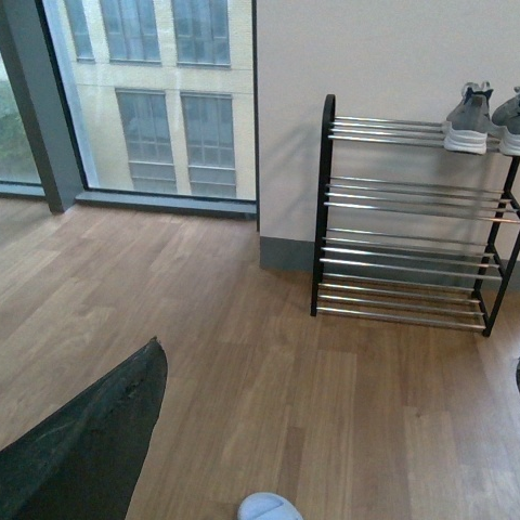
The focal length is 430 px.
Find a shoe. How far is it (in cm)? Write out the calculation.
Location: (467, 124)
Edge pixels: (462, 151), (471, 82)
Apparent span = √((471 - 462)² + (151 - 82)²) = 70 px
Real span ≈ 13.0 cm
Distance from the camera = focal length · real span / apparent span = 430 · 13.0 / 70 = 79.9 cm
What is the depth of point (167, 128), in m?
1.612
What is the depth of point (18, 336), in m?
1.008
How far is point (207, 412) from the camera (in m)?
0.840
